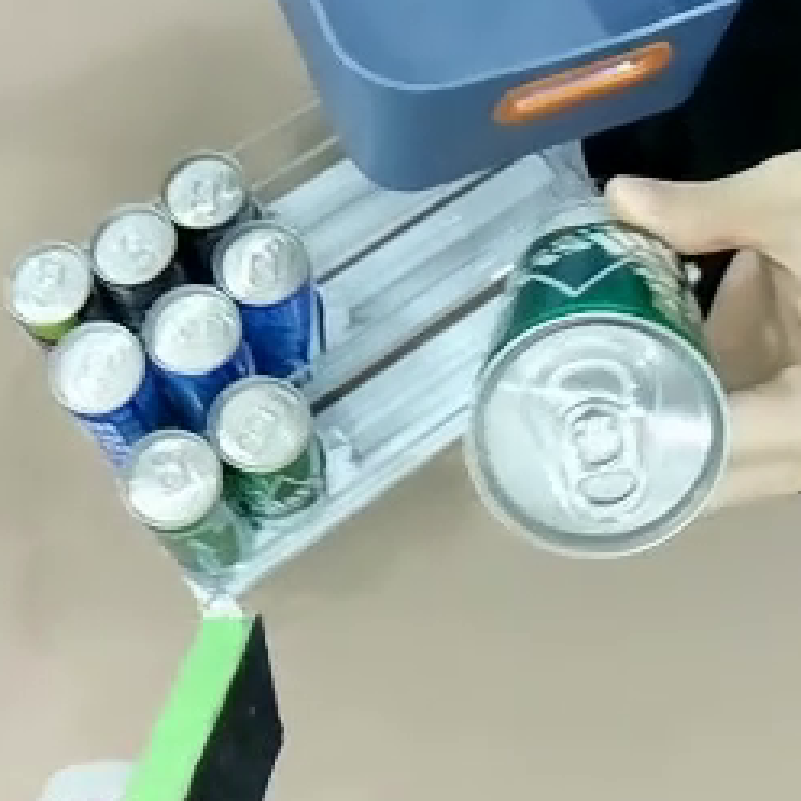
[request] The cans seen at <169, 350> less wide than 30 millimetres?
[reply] Nope
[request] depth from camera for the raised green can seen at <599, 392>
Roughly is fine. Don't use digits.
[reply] Two hundred seventeen millimetres
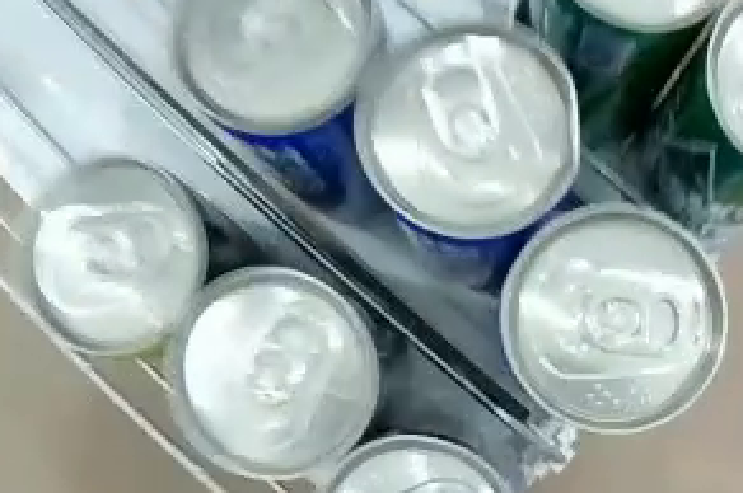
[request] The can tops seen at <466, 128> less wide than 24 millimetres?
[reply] Nope
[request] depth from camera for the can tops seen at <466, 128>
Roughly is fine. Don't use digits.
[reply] Two hundred nine millimetres
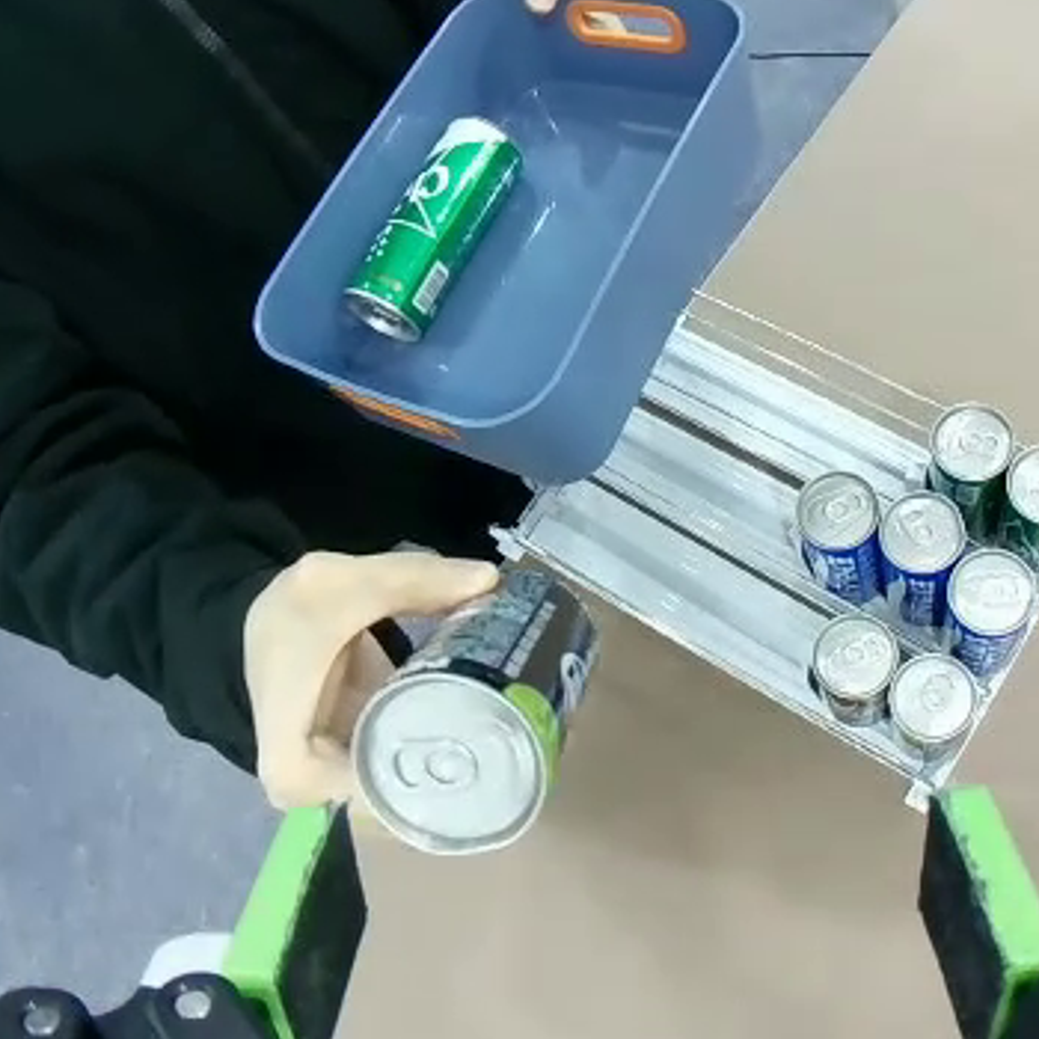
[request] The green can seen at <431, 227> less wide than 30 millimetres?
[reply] Nope
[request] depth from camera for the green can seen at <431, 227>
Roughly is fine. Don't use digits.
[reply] Five hundred seventy-eight millimetres
